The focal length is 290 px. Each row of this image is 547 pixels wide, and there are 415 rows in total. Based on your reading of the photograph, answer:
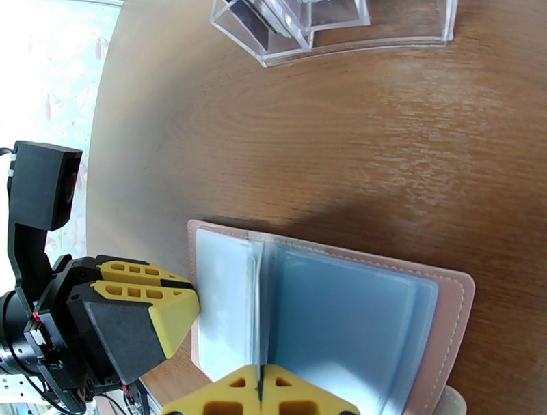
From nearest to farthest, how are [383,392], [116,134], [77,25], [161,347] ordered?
[383,392] → [161,347] → [116,134] → [77,25]

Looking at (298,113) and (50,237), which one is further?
(50,237)

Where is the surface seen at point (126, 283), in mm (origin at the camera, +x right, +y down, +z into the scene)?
(-76, 31, 137)

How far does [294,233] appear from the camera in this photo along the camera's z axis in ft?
0.407

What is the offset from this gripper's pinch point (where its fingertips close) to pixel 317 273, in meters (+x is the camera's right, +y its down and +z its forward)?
(0.017, -0.030, 0.023)

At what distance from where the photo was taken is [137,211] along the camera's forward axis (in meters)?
0.257

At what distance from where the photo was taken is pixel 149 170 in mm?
232

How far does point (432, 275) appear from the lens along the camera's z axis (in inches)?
3.24

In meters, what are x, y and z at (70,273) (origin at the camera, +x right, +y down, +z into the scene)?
(-0.115, 0.028, 0.134)

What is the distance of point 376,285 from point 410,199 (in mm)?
32

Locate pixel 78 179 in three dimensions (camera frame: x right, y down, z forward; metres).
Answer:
(-0.424, -0.100, 0.527)

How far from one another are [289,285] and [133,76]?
1.007 ft

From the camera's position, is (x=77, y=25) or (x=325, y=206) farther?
(x=77, y=25)

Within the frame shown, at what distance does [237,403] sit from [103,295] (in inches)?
3.66

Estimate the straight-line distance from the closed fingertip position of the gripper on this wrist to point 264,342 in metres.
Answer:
0.044

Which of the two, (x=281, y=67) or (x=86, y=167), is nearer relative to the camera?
(x=281, y=67)

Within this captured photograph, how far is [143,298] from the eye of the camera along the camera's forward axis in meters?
0.133

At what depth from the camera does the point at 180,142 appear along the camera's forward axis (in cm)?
19.0

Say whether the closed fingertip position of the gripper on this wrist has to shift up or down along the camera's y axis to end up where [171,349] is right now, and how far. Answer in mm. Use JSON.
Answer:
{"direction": "down", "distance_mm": 19}

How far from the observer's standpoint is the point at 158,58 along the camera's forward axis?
0.738 feet

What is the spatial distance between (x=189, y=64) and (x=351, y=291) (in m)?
0.187

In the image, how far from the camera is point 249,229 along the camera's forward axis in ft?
0.472

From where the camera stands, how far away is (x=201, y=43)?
0.172 m

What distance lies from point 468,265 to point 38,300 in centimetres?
19.8

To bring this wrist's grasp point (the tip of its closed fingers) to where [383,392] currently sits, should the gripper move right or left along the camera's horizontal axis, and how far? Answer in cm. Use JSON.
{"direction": "right", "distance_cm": 4.2}

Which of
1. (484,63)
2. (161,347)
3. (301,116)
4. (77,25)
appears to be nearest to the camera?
(484,63)

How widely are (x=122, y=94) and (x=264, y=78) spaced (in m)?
0.274
